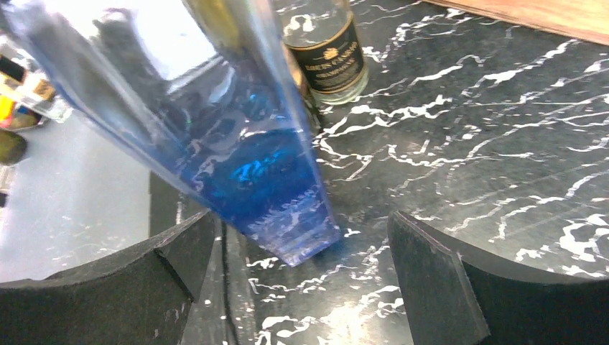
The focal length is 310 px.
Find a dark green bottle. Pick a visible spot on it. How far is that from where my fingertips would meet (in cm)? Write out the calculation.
Where the fingertips would meet: at (288, 212), depth ≈ 14.9 cm
Dark green bottle: at (14, 144), depth ≈ 66.4 cm
Ahead = object depth - fingertip depth = 66.4 - 14.9 = 51.5 cm
Right of the fingertips ≈ -61.9 cm
Down from the fingertips ≈ -8.6 cm
Straight-line distance = sqrt(ahead^2 + right^2 + down^2) = sqrt(51.5^2 + (-61.9)^2 + (-8.6)^2) = 81.0 cm
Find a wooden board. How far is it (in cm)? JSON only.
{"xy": [576, 18], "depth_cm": 33.2}
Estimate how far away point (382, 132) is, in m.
0.38
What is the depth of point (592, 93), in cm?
30.7
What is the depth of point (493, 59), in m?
0.36
